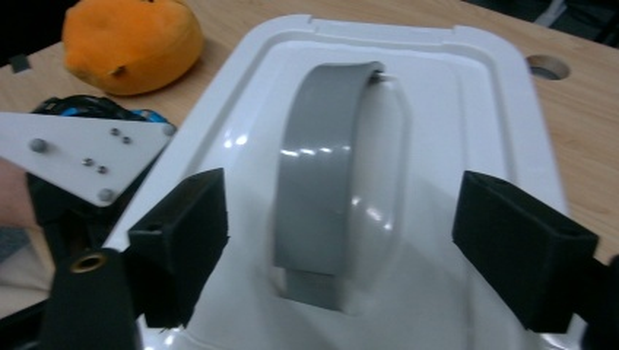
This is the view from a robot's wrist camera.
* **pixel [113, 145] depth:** 173 millimetres
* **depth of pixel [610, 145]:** 300 millimetres
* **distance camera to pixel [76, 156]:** 162 millimetres
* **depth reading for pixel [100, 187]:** 167 millimetres
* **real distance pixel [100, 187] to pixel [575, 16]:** 2209 millimetres
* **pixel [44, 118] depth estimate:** 154 millimetres
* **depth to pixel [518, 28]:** 423 millimetres
